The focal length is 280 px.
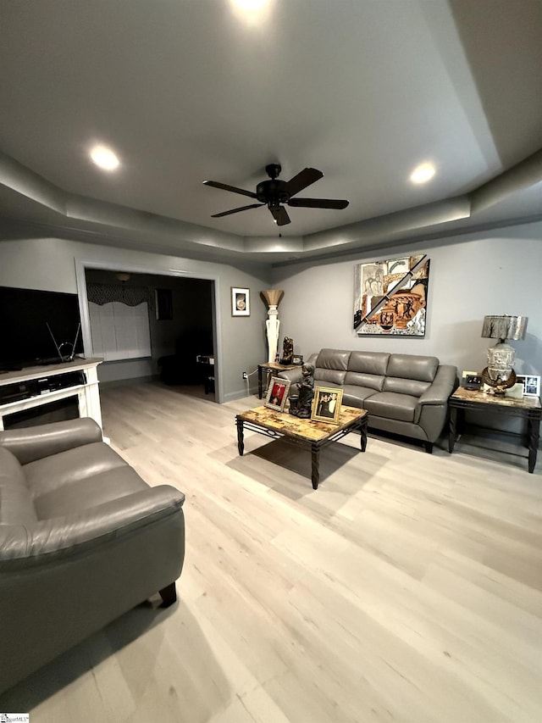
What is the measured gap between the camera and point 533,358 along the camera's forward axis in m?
2.99

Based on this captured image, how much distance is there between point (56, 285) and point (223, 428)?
8.13ft

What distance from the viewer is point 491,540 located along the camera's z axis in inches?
69.2

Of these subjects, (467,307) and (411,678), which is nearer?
(411,678)

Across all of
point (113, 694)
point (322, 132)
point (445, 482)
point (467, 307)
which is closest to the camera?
point (113, 694)

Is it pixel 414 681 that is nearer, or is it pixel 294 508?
pixel 414 681

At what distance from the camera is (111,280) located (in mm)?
5699

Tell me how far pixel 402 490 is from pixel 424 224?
287 centimetres

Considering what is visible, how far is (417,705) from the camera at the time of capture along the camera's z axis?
1013 mm

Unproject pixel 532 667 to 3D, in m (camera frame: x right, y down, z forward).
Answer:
(1.06, 1.24, 1.13)

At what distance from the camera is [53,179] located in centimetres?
242

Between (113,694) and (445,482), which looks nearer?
(113,694)

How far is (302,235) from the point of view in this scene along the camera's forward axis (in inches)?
169

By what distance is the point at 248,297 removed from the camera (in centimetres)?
505

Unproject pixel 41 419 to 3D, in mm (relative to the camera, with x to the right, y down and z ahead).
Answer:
(-2154, 541, 2615)

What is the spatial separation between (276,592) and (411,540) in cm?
93

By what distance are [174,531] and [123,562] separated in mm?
215

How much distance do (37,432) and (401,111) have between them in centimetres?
309

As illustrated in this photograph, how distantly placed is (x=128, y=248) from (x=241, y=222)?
1506 millimetres

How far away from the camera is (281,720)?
98cm

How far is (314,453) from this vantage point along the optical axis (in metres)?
2.22

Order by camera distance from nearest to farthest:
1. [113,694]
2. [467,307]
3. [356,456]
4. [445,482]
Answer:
[113,694], [445,482], [356,456], [467,307]

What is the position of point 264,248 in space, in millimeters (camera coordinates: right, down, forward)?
(-98, -1745, 4309)
